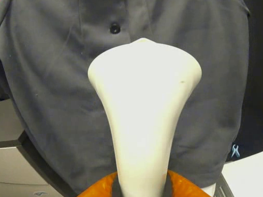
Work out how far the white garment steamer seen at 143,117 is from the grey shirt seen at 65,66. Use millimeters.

Approximately 185 mm.

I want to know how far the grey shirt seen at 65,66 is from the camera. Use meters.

Approximately 0.247 m.

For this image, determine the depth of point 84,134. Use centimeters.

Approximately 29.2 cm.

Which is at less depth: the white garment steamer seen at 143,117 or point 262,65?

The white garment steamer seen at 143,117.

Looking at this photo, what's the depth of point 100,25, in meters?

Approximately 0.225 m.

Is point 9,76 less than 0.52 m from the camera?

Yes.

